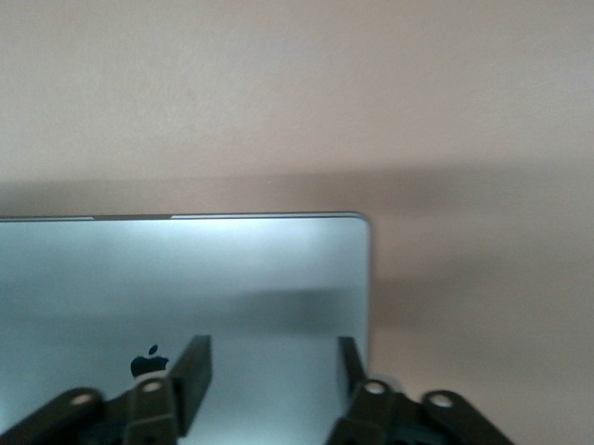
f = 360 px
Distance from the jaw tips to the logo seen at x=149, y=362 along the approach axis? It's 0.090 meters.
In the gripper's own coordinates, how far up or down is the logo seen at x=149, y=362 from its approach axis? Move the gripper 0.051 meters down.
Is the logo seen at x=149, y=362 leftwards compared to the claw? Yes
